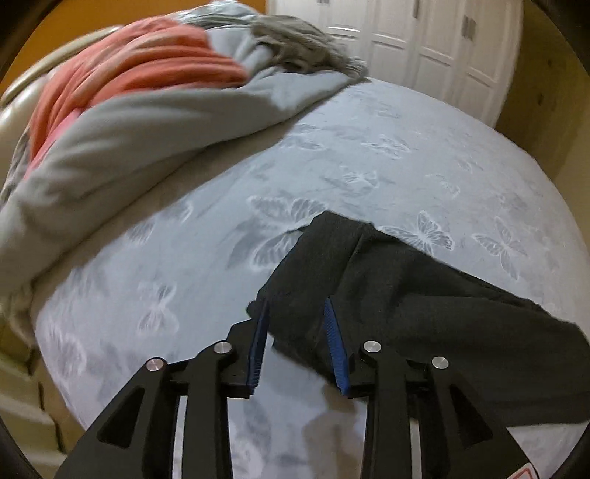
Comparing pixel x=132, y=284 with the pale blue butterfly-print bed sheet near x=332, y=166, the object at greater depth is the pale blue butterfly-print bed sheet near x=332, y=166.
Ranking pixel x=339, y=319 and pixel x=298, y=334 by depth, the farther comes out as pixel x=298, y=334.
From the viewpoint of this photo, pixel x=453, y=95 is 50.6 inches away.
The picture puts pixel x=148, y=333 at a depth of 7.3 inches.
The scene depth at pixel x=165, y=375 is 2.4 inches.
